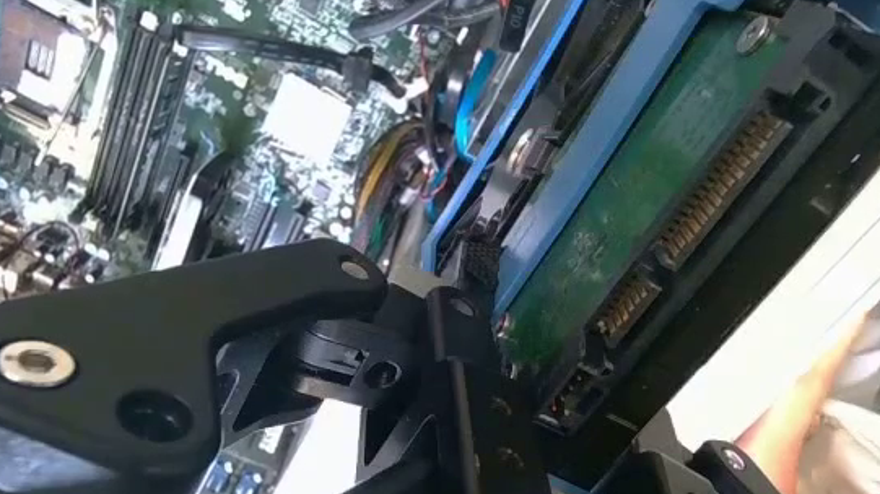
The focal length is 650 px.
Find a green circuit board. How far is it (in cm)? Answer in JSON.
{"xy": [679, 132], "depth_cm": 10.1}
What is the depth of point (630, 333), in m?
0.101
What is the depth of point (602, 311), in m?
0.104
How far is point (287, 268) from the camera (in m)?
0.096
